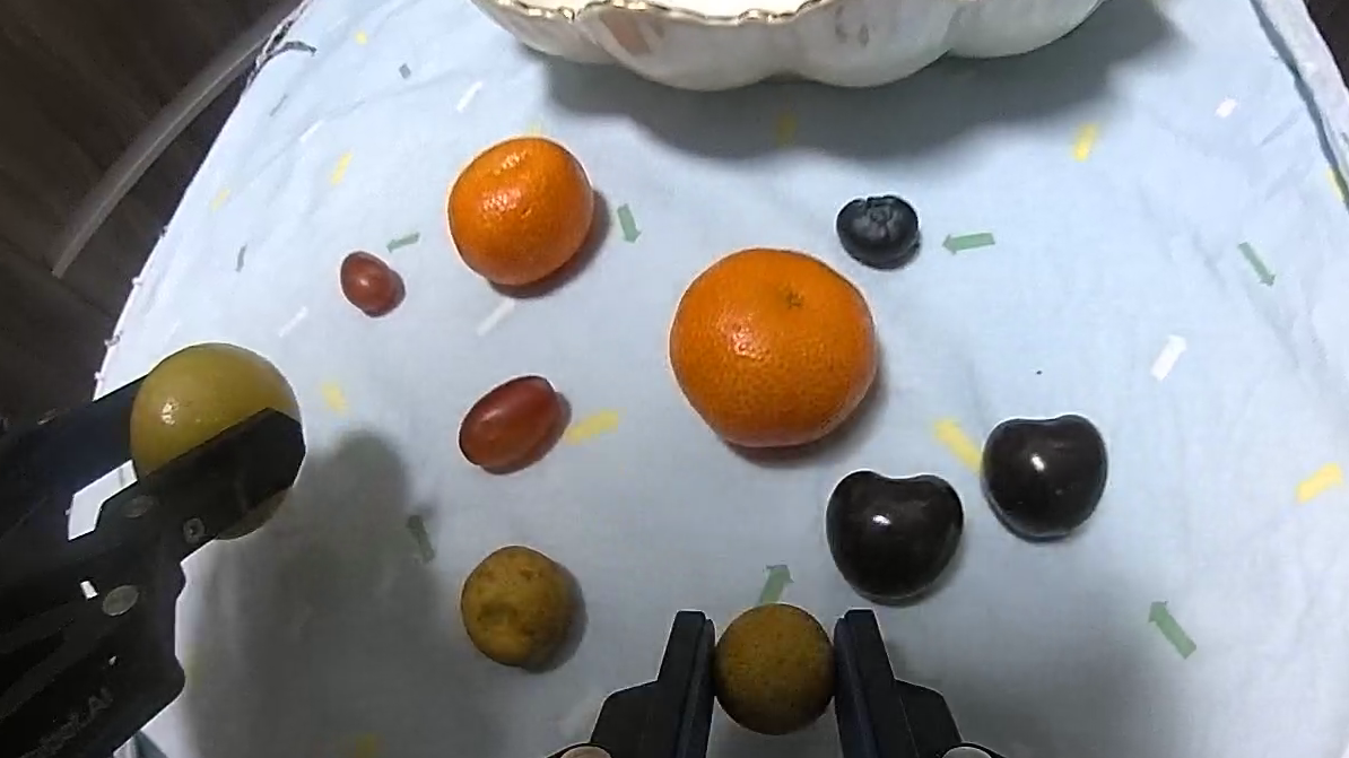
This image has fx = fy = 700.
### Suppose the picture is rotated 270 degrees clockwise. Is the blueberry then in the top or bottom half?
Top

### Placing cropped thumbnails of the small yellow fruit seen at [518, 607] and the blueberry side by side in their original left-to-right order, which would be at the left end, the blueberry or the small yellow fruit seen at [518, 607]?
The small yellow fruit

### Viewing this photo upside down, on which side of the small yellow fruit seen at [518, 607] does the small yellow-orange fruit seen at [772, 667] appear: left or right?
Left

